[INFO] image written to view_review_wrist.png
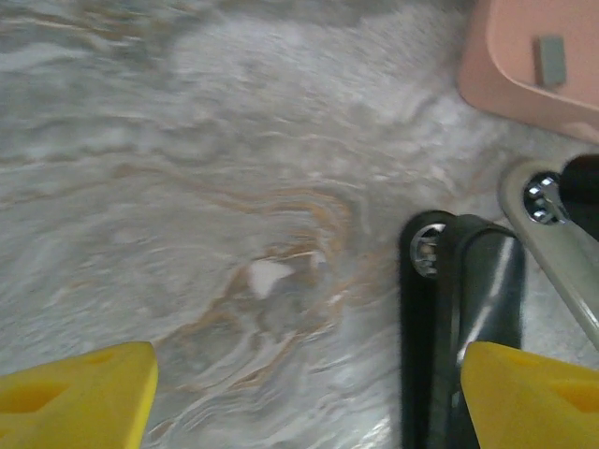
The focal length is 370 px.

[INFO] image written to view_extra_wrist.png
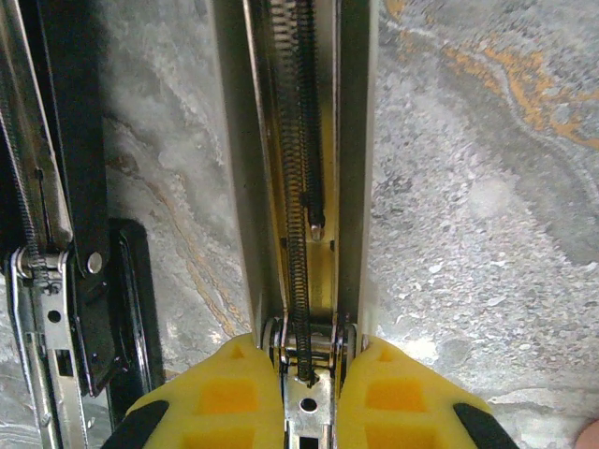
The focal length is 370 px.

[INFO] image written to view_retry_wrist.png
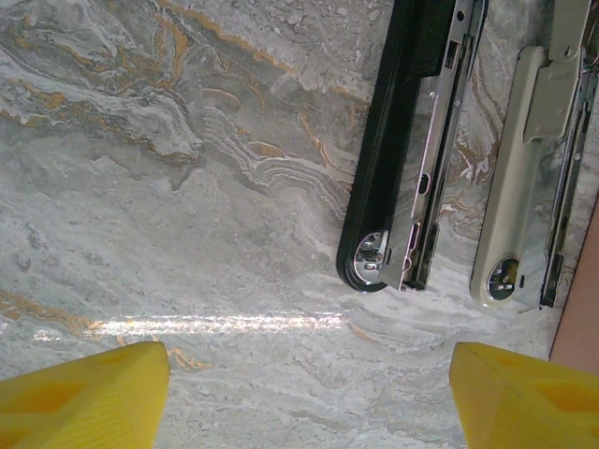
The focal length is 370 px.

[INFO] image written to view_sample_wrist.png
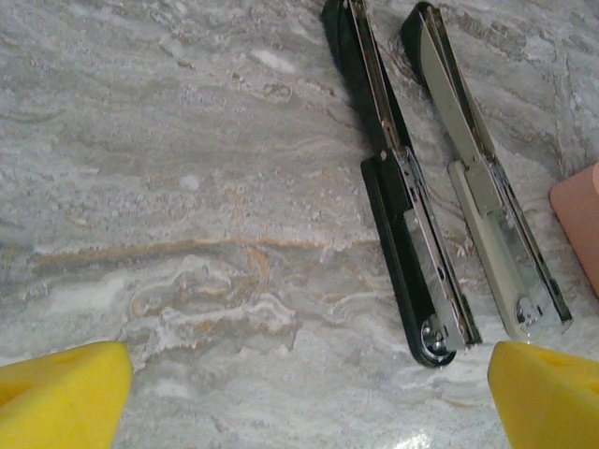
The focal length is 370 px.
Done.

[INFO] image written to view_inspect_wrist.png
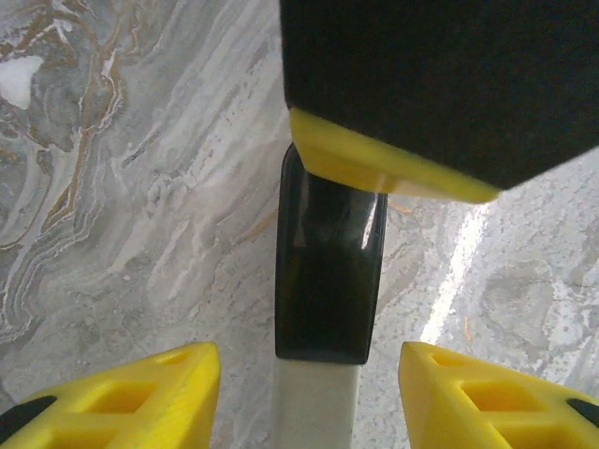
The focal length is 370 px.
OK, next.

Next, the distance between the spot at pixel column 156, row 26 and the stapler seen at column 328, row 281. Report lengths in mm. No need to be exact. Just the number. 119
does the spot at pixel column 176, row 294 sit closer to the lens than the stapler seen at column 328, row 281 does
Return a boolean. false
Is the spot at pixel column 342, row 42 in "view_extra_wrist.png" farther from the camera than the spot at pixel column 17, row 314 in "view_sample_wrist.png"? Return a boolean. false
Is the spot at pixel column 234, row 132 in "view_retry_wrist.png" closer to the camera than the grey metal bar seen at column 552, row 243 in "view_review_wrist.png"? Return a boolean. true
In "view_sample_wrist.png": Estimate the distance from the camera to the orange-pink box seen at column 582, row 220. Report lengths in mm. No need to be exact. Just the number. 317
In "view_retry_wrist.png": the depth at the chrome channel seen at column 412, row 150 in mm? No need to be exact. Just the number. 162
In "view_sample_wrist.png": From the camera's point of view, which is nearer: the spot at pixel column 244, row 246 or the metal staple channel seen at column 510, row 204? spot at pixel column 244, row 246
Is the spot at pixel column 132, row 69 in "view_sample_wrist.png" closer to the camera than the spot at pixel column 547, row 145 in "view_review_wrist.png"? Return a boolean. false
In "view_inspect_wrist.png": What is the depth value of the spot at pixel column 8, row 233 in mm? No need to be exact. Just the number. 148
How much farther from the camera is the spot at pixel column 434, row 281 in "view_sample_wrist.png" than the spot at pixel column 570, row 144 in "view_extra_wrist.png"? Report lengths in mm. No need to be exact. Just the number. 131
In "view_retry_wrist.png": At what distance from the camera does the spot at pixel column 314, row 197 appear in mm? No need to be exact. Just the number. 177
